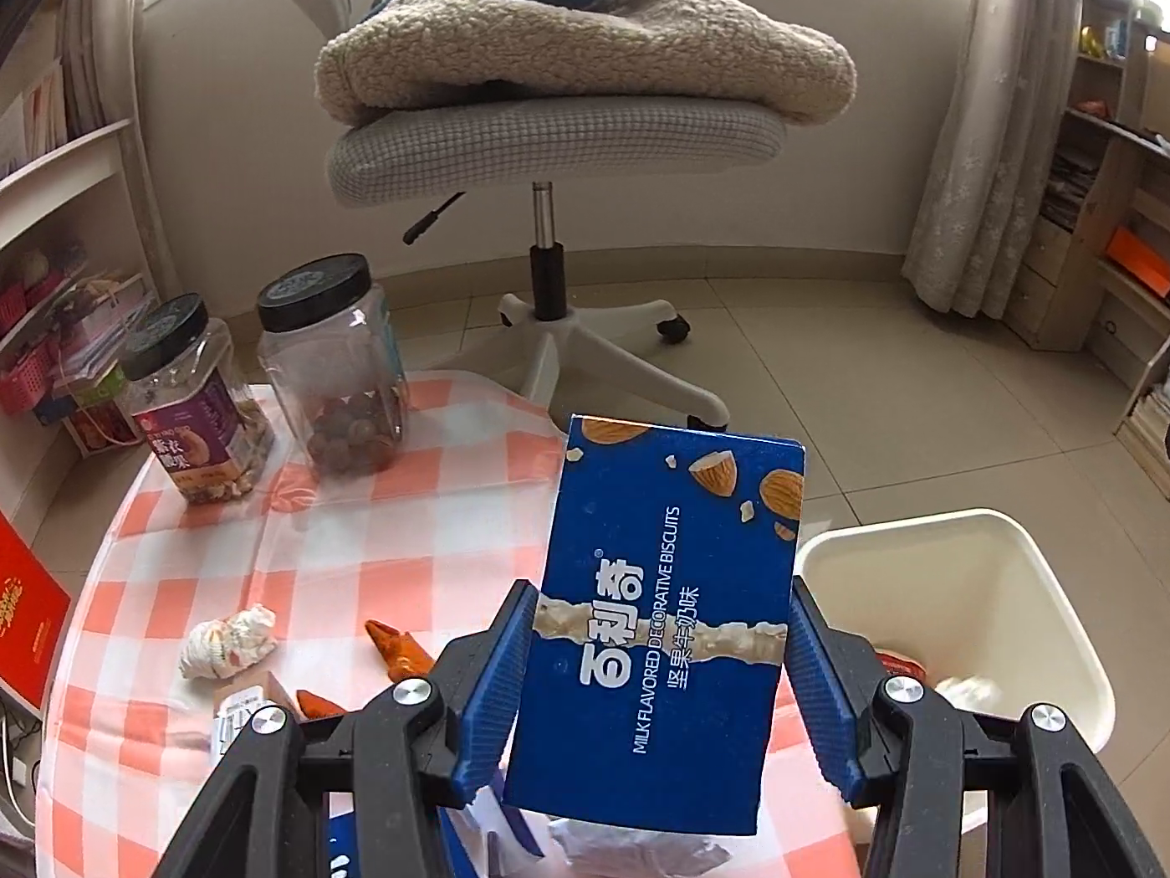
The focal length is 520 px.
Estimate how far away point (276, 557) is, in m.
0.30
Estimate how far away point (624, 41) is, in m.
0.33
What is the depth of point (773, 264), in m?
1.28
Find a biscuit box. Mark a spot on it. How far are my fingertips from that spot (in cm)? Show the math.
Where the fingertips would meet: at (657, 598), depth ≈ 13.1 cm
Biscuit box: at (657, 648), depth ≈ 10.0 cm
Ahead = object depth − fingertip depth = 10.0 − 13.1 = -3.1 cm
Right of the fingertips ≈ 0.0 cm
Down from the fingertips ≈ 0.3 cm
Total distance = √(ahead² + right² + down²) = √((-3.1)² + 0.0² + 0.3²) = 3.1 cm
